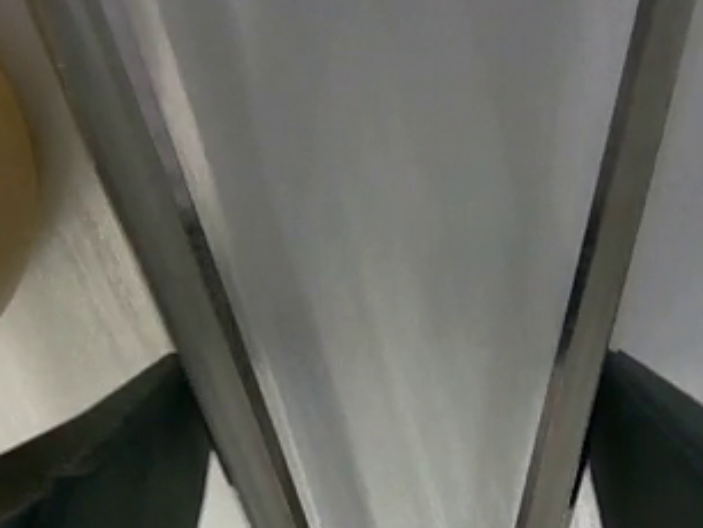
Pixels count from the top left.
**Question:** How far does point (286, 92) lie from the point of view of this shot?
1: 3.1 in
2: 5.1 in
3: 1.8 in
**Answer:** 2: 5.1 in

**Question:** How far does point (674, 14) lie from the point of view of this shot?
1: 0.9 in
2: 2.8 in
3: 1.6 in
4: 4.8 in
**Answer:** 4: 4.8 in

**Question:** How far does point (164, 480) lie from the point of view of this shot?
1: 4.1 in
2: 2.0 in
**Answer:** 1: 4.1 in

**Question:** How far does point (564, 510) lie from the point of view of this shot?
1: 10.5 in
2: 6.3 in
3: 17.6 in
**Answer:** 2: 6.3 in

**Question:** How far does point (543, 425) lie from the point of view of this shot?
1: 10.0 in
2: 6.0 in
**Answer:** 2: 6.0 in

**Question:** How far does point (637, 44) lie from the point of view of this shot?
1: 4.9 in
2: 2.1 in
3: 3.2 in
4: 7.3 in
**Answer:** 1: 4.9 in

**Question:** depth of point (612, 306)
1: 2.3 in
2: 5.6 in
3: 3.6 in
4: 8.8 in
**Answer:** 2: 5.6 in

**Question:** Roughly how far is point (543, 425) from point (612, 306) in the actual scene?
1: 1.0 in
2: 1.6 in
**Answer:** 1: 1.0 in

